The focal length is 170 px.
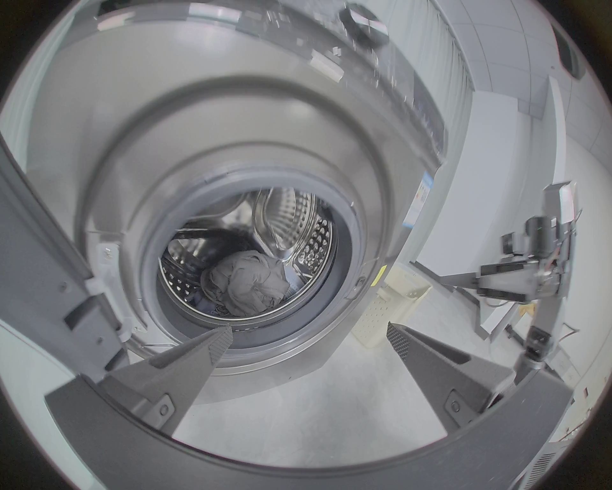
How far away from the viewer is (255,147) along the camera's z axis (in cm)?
12.4

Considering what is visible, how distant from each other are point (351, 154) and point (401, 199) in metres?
0.137

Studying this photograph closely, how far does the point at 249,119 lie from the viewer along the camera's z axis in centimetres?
10.9

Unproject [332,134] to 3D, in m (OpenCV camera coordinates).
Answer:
(0.028, -0.111, 0.146)

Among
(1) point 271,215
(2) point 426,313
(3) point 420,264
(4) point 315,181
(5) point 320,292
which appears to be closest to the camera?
(4) point 315,181

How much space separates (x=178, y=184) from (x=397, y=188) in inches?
10.75

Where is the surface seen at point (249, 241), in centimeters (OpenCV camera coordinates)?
(-16.1, -1.2, 46.8)

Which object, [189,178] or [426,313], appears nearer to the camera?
[189,178]

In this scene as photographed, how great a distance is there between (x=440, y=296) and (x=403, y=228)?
1.913 m

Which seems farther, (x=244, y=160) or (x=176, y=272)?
(x=176, y=272)

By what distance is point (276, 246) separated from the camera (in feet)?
1.747

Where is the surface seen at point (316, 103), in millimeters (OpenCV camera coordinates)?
(10, -127, 119)

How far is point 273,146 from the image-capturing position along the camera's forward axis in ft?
0.429

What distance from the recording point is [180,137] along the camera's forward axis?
91 millimetres

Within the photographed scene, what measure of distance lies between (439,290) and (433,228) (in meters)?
0.842

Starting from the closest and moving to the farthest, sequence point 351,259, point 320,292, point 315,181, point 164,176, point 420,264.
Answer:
point 164,176, point 315,181, point 351,259, point 320,292, point 420,264

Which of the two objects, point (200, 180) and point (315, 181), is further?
point (315, 181)

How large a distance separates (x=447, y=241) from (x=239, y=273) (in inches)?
98.42

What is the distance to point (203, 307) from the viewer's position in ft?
1.058

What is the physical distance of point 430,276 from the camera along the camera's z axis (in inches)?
77.42

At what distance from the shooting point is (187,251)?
15.94 inches

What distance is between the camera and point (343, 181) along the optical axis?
0.607 ft

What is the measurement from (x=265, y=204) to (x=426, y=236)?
234.3cm
